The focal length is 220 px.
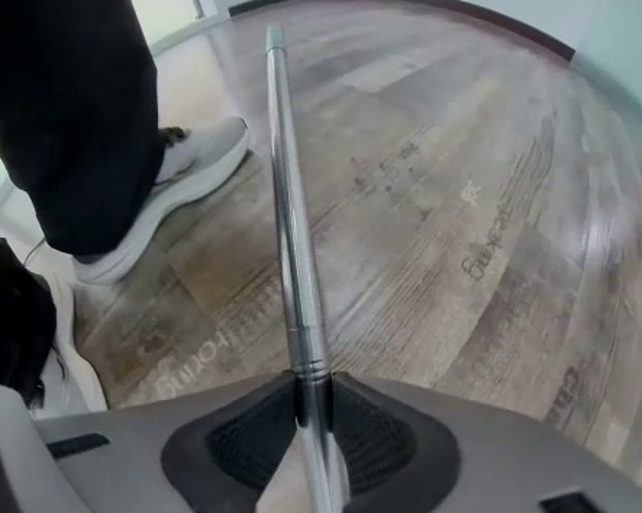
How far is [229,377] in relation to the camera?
6.44 inches

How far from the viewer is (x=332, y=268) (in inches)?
7.83

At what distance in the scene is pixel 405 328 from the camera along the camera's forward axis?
171 millimetres

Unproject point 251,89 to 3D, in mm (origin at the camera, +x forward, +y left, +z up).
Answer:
(370, 137, 339)

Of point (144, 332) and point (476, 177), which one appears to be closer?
point (144, 332)

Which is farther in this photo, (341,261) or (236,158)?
(236,158)

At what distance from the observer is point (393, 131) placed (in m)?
0.27

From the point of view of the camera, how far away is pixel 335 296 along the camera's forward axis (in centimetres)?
18.9

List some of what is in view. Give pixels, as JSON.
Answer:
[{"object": "metal handle", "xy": [287, 223]}]

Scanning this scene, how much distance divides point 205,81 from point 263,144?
1.319 feet

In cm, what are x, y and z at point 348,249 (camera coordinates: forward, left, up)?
(20.5, -2.6, 0.6)

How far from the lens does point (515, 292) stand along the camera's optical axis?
17.3 cm

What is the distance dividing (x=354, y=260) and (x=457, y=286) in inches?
3.84

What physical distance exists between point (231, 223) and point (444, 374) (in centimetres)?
25.1

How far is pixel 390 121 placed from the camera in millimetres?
283

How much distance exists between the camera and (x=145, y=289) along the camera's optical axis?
0.20m

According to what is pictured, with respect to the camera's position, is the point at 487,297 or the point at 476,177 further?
the point at 476,177

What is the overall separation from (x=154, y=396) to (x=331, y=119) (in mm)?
403
